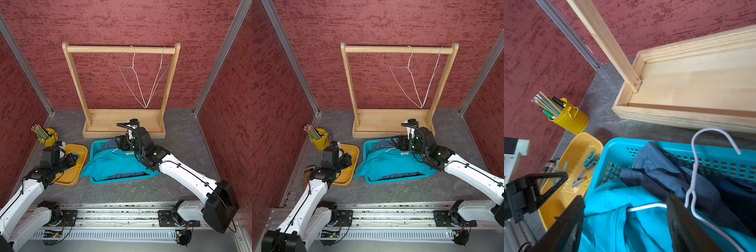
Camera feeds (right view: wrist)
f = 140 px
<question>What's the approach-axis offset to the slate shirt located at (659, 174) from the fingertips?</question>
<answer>11.1 cm</answer>
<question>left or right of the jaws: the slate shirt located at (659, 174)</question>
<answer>right</answer>
